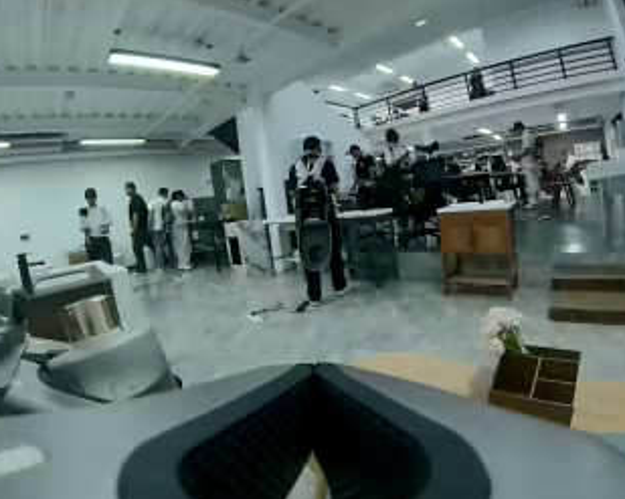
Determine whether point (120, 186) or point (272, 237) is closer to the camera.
Point (272, 237).
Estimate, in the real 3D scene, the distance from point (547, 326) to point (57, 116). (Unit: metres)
6.21 m.
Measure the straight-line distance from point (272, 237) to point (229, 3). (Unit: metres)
2.89 m.
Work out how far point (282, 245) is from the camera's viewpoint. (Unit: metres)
4.25 m.
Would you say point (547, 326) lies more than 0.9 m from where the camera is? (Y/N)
Y.
